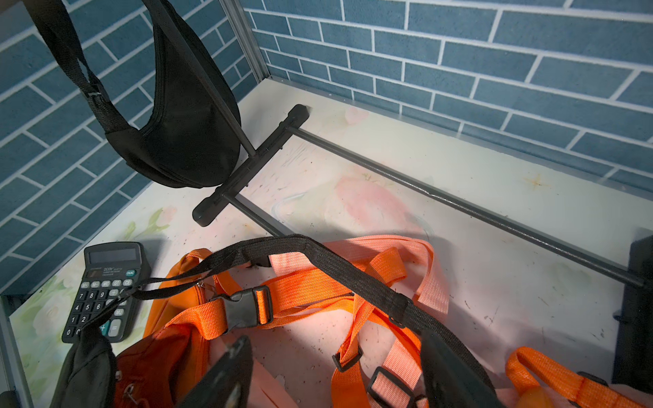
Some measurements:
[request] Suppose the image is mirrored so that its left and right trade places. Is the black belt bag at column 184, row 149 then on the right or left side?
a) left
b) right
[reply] b
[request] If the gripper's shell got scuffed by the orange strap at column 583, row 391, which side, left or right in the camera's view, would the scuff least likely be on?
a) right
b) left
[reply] b
